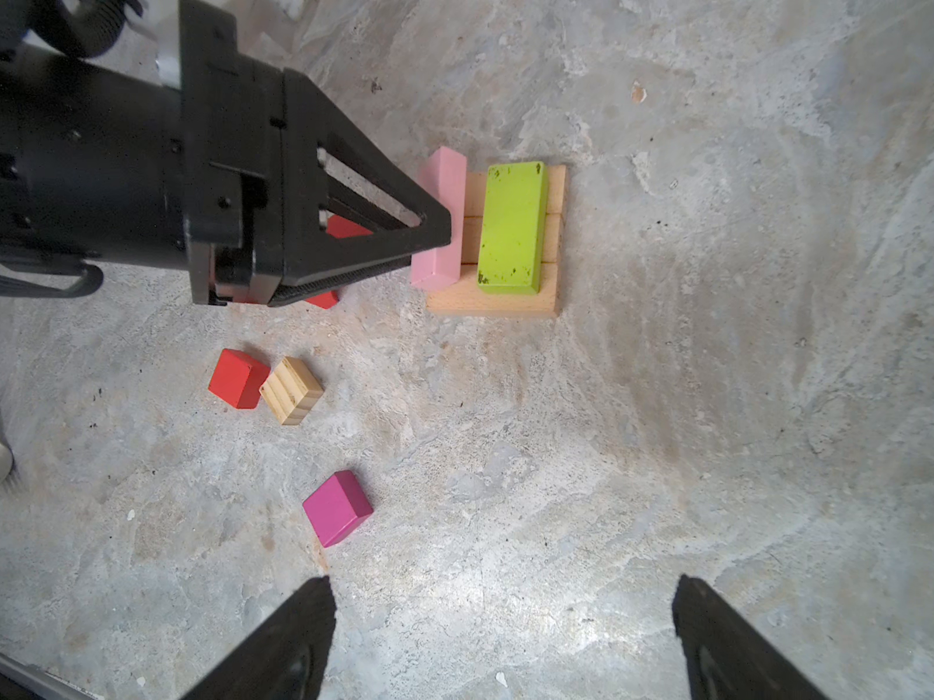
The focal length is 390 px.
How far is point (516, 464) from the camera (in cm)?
21.6
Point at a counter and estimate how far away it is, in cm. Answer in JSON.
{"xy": [749, 424], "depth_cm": 18.5}
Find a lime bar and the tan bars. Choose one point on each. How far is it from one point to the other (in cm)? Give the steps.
Lime bar: at (513, 228), depth: about 19.8 cm
Tan bars: at (494, 299), depth: about 21.4 cm
Offset across the image: about 3.3 cm
Depth offset = 21.4 - 19.8 = 1.6 cm
Distance = sqrt(offset across the image^2 + depth offset^2) = sqrt(3.3^2 + 1.6^2) = 3.7 cm
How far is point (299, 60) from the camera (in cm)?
29.4
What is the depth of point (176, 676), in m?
0.28
